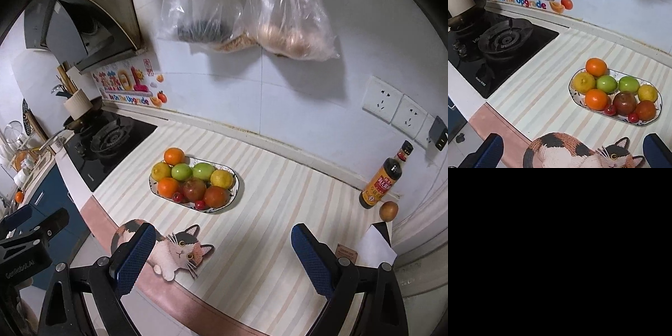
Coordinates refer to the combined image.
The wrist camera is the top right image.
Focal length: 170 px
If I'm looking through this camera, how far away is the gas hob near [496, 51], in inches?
approx. 23.6 inches
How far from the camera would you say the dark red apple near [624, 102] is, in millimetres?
approx. 417 millimetres
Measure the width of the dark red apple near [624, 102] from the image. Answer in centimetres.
approx. 5.8 centimetres
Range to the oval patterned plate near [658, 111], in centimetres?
approx. 42.8 centimetres
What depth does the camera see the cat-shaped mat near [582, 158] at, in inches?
approx. 15.5 inches
